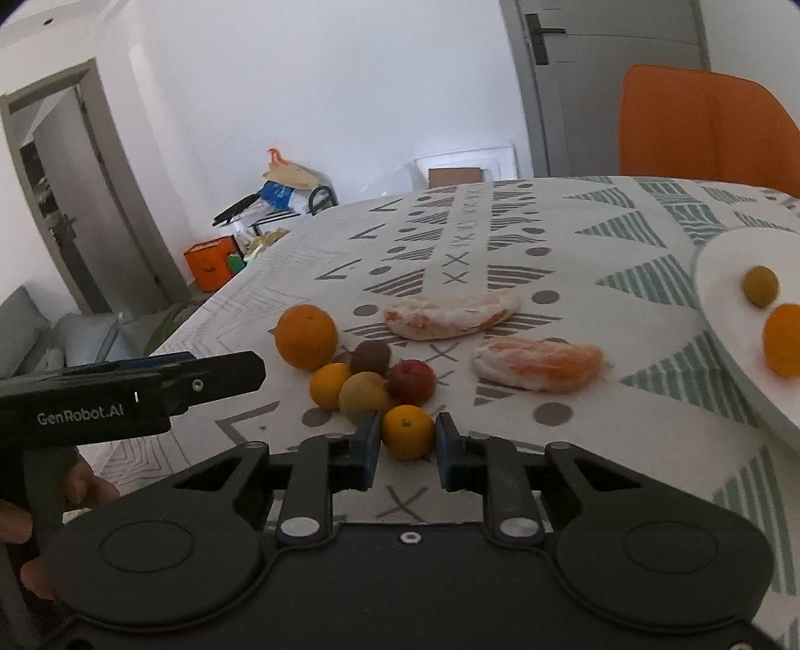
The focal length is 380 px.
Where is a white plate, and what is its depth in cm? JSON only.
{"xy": [725, 300], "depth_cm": 15.3}
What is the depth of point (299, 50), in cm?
134.8
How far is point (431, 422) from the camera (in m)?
0.131
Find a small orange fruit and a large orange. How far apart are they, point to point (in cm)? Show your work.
Small orange fruit: pixel (408, 431), depth ≈ 12.6 cm
Large orange: pixel (306, 336), depth ≈ 21.6 cm
Offset across the image ≈ 6.9 cm
Depth offset = 21.6 - 12.6 = 9.0 cm
Straight-line distance = sqrt(offset across the image^2 + depth offset^2) = sqrt(6.9^2 + 9.0^2) = 11.3 cm
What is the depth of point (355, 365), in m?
0.201
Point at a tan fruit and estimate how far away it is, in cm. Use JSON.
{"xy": [364, 393], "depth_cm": 17.5}
